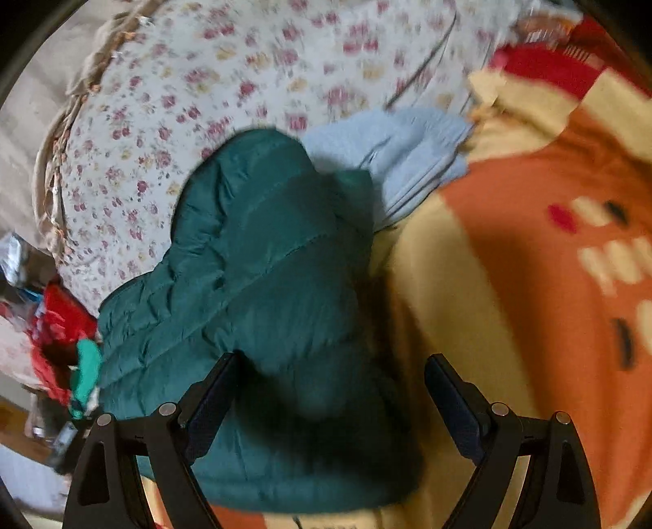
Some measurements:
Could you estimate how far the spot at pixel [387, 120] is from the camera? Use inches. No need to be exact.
Depth: 8 in.
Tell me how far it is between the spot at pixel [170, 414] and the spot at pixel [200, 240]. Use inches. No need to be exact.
Looks like 6 in.
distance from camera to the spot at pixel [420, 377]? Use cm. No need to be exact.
It's about 13 cm away.
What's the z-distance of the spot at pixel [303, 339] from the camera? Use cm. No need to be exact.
Somewhere near 10 cm.
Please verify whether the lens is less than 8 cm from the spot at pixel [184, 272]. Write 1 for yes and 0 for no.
0
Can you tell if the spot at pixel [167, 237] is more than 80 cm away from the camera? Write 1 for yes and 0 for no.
0
